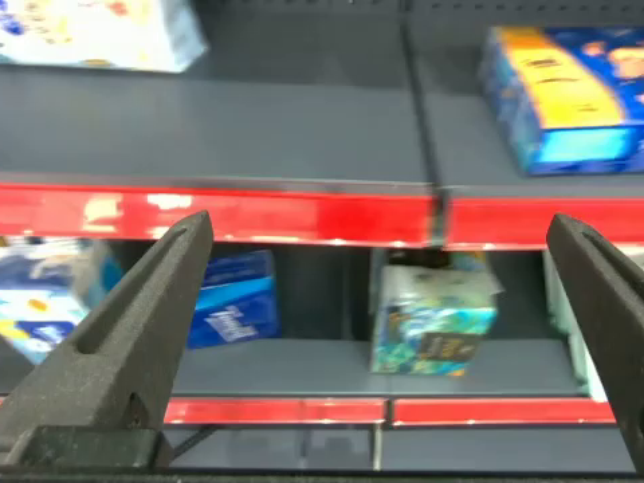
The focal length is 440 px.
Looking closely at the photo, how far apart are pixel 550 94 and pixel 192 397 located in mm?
591

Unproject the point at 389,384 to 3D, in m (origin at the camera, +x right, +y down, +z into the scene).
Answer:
(0.101, 0.212, 0.648)

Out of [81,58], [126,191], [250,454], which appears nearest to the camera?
[126,191]

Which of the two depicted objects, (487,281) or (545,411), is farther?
(545,411)

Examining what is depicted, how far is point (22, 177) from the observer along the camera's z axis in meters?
0.333

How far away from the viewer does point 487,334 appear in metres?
0.697

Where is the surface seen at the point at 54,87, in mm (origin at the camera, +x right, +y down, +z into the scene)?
(-241, -139, 410)

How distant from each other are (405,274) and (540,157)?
0.787 feet

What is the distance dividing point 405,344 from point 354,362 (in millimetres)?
124

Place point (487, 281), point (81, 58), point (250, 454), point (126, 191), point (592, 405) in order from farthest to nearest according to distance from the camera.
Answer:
1. point (250, 454)
2. point (592, 405)
3. point (487, 281)
4. point (81, 58)
5. point (126, 191)

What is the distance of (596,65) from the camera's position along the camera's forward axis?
333 millimetres

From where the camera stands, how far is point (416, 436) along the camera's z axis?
3.100ft

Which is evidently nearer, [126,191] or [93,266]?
[126,191]

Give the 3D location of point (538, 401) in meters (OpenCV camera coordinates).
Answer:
(0.319, 0.236, 0.631)

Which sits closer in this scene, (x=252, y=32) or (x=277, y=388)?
(x=252, y=32)

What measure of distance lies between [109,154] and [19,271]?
0.968ft

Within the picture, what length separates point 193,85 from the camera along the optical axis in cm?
41.1

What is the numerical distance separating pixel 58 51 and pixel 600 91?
454mm

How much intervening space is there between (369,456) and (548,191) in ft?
2.647

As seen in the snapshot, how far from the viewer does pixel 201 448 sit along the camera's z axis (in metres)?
0.976

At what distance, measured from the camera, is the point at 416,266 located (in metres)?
0.531

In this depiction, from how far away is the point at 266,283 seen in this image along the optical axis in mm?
590

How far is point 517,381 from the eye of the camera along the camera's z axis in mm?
647
